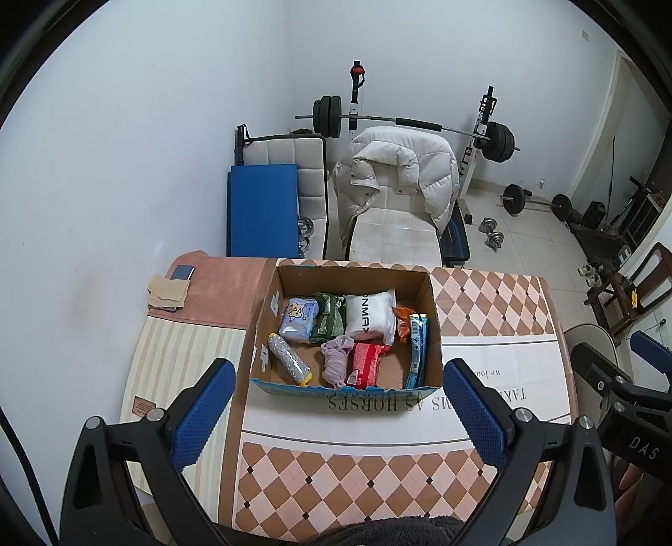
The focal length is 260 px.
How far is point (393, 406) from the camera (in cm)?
47.5
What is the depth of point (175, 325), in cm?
57.2
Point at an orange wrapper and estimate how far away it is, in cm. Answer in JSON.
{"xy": [401, 321], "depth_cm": 53.0}
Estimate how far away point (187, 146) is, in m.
0.65
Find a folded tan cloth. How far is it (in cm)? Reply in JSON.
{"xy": [167, 291], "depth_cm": 61.0}
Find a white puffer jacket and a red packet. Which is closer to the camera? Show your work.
White puffer jacket: pixel (399, 168), depth ≈ 107.9 cm
Red packet: pixel (366, 363), depth ≈ 48.4 cm
Depths: 48.4 < 107.9
Closer to the camera: red packet
